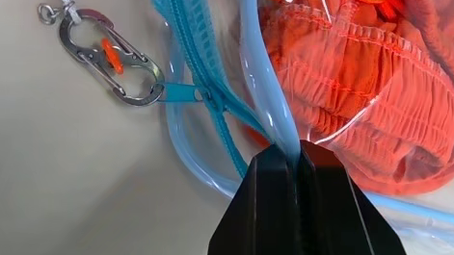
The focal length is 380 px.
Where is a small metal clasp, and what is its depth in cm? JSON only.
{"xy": [120, 54], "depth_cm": 10.6}
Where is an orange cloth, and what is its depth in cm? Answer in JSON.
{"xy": [402, 45], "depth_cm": 12.7}
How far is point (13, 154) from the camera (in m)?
0.090
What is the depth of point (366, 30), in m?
0.122
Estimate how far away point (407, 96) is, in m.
0.129
